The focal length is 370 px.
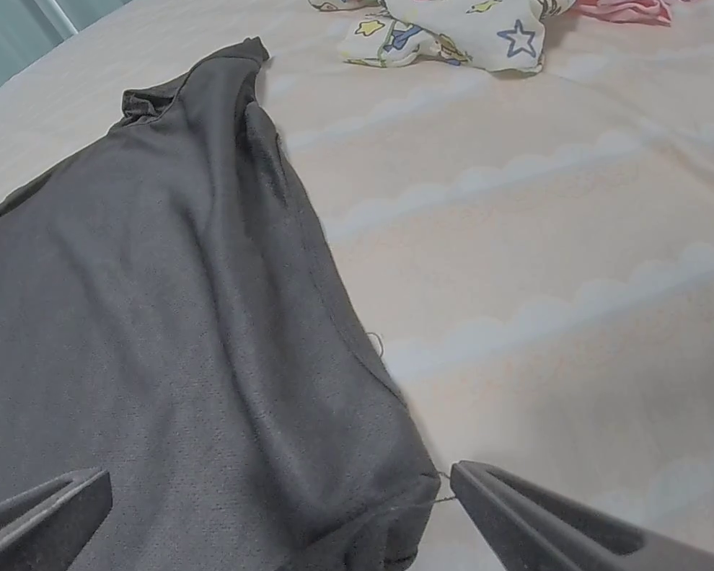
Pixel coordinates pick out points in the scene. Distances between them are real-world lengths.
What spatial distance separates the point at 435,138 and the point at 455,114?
0.076 ft

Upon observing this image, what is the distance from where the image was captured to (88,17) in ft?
3.450

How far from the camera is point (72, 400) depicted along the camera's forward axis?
0.151 meters

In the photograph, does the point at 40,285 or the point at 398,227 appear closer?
the point at 398,227

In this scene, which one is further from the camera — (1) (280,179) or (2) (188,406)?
(1) (280,179)

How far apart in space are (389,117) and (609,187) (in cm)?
12.9

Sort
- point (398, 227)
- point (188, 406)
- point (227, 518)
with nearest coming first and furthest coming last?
1. point (227, 518)
2. point (188, 406)
3. point (398, 227)

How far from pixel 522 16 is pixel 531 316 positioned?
0.568ft

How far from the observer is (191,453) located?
133 mm

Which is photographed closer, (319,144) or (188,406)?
(188,406)

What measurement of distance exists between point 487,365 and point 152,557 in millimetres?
150

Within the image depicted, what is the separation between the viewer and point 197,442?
5.32 inches

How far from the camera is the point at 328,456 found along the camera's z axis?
0.393ft

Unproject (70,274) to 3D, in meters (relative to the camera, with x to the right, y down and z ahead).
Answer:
(-0.190, -0.008, 0.202)

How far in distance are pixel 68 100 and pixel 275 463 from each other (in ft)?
2.056

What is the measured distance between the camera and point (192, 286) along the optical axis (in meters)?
0.176

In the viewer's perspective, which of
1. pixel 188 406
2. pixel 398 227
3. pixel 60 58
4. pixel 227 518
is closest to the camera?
pixel 227 518

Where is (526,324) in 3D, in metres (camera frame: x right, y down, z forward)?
(0.067, 0.015, 0.147)

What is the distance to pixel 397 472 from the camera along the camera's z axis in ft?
0.373

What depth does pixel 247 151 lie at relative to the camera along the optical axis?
0.216 m

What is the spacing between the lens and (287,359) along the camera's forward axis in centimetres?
14.3

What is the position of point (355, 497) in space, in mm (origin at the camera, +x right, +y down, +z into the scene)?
(2, 68, 111)

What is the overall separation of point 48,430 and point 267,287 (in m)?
0.141
